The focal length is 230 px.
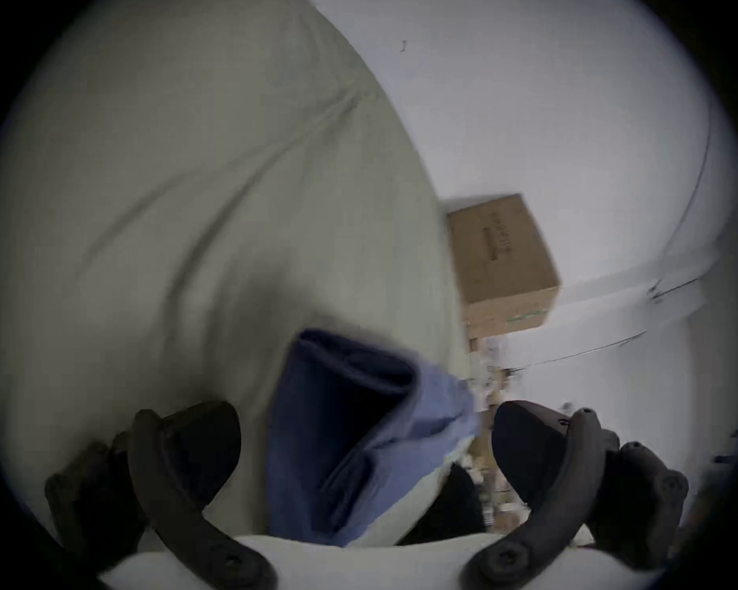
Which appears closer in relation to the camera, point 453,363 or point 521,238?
point 453,363

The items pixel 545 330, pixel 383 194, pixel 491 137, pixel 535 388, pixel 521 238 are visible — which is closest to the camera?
pixel 383 194

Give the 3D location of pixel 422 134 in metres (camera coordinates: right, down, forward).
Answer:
(0.239, -0.717, 0.832)

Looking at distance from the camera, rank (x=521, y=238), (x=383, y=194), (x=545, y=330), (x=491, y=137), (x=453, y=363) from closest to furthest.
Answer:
(x=383, y=194) → (x=453, y=363) → (x=491, y=137) → (x=521, y=238) → (x=545, y=330)

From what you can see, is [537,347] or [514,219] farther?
[537,347]

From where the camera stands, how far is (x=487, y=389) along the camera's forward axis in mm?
904

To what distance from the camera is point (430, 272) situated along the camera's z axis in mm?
442

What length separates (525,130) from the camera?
697mm

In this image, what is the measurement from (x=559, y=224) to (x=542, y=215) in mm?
206

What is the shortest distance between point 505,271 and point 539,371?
2.245 meters

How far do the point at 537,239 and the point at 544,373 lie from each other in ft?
7.351

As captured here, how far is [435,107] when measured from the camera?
706 mm

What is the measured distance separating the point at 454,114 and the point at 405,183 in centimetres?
69.2

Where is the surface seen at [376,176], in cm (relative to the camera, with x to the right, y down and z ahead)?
(1.0, -15.7, 27.2)

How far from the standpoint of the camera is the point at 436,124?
2.546ft

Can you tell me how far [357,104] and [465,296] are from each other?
2.924 feet

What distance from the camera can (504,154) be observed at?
0.848 metres

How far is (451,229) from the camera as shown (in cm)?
118.3

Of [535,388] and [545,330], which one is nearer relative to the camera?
[545,330]

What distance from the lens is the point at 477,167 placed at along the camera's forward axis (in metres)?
0.947

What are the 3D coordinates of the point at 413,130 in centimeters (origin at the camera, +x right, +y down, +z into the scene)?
(19.5, -72.5, 81.8)

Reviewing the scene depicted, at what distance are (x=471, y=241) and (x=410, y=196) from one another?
2.630 feet

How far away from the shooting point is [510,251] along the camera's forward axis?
94.7 centimetres
